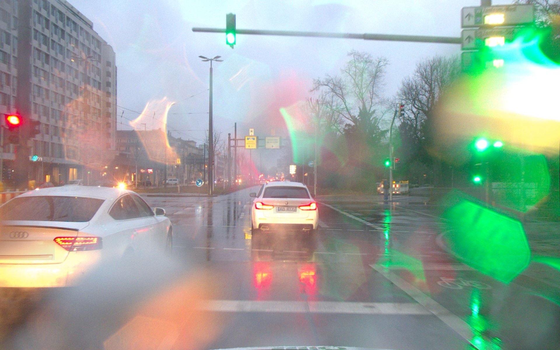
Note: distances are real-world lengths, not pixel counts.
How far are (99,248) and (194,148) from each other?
36.0m

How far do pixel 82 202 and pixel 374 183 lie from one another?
169 feet

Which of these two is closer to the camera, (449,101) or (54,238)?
(54,238)

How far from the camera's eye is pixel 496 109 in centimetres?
1244

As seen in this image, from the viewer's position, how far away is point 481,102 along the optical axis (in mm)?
12487

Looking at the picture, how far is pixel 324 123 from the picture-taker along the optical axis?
67695 mm

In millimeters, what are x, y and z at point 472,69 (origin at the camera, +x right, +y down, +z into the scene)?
(4944, -2567, 12416)

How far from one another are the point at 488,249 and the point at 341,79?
196ft

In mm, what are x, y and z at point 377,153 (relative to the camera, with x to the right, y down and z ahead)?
(11843, -2213, 59853)

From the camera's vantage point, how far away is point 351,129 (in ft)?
202

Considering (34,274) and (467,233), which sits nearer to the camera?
(34,274)

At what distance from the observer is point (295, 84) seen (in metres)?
64.6

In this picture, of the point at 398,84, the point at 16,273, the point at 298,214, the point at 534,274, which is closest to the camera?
the point at 16,273

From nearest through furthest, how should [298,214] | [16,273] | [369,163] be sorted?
1. [16,273]
2. [298,214]
3. [369,163]

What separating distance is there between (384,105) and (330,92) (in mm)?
55888

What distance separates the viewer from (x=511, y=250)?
1049 cm

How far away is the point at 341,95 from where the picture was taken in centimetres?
6720

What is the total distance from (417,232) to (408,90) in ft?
12.2

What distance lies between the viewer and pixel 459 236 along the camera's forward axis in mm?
12937

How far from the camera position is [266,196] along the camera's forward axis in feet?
39.6

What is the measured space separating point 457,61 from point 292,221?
235 inches

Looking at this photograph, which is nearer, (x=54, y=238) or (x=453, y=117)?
(x=54, y=238)

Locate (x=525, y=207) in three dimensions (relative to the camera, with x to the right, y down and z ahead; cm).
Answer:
(850, 119, 1660)
